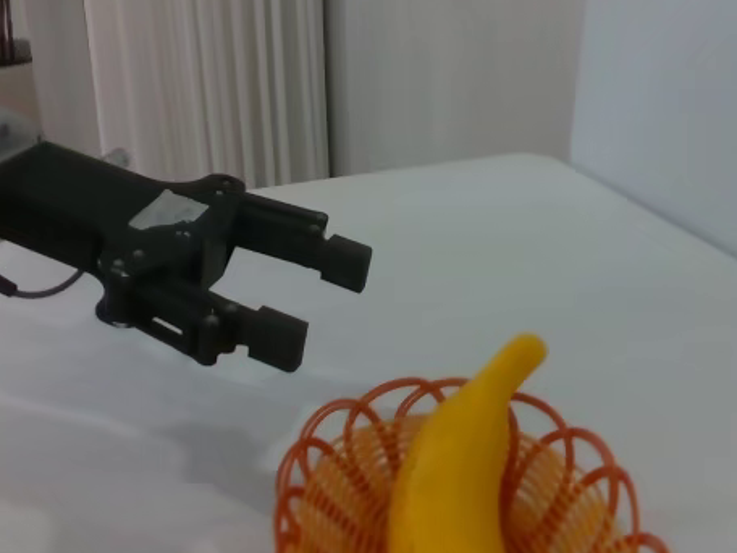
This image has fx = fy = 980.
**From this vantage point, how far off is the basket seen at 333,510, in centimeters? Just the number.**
36.0

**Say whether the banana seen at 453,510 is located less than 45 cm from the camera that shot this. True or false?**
True

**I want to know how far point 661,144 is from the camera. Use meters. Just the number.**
0.672

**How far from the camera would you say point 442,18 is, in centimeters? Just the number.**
134.9

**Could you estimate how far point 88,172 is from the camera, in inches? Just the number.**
14.8

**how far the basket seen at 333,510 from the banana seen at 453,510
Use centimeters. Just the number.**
5.3

